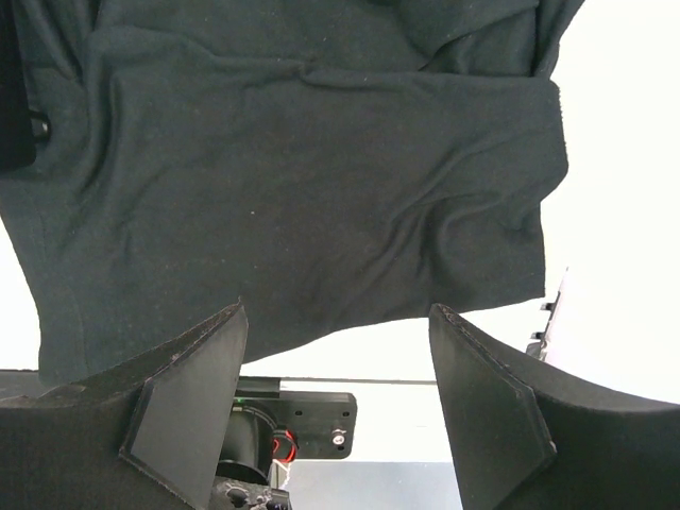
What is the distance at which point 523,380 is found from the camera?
0.265 feet

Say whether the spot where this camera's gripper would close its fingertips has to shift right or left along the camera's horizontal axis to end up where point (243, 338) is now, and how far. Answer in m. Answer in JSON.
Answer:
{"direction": "left", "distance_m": 0.033}

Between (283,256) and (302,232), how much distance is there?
0.83 inches

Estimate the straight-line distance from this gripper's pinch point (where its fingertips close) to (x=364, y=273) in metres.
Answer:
0.135

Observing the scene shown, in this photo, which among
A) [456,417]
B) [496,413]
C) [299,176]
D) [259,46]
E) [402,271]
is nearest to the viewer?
[496,413]

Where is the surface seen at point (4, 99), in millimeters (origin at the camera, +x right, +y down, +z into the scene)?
(-168, -80, 206)

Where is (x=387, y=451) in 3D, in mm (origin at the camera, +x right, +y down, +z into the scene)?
(43, 175, 381)

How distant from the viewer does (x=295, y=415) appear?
35.5 cm

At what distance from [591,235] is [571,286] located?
43mm

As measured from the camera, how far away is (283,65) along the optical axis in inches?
9.13

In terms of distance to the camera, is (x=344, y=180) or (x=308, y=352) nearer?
(x=344, y=180)

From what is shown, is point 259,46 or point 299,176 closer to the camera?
point 259,46

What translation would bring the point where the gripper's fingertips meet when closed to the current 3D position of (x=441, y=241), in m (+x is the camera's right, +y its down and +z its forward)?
(0.066, -0.031, 0.117)

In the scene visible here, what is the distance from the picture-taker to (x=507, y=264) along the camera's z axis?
259 mm

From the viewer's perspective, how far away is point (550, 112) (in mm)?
231

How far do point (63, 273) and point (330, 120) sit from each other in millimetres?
203

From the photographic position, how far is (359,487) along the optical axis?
15.56 inches

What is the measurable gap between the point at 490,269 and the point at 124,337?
0.249 metres

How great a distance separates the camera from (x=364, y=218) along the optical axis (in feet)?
0.888

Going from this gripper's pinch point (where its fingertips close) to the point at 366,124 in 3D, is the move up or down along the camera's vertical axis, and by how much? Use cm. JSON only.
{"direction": "up", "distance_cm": 9.9}

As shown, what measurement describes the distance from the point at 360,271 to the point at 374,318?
0.039 metres

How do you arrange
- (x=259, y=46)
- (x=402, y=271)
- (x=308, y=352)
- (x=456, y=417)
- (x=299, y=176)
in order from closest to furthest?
1. (x=456, y=417)
2. (x=259, y=46)
3. (x=299, y=176)
4. (x=402, y=271)
5. (x=308, y=352)

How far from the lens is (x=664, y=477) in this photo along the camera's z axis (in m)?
0.047

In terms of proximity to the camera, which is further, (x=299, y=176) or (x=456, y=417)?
(x=299, y=176)

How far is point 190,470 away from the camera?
0.311 feet

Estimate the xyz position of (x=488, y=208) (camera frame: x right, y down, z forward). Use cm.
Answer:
(9.2, -3.2, 25.9)

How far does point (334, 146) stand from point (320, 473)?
0.978 ft
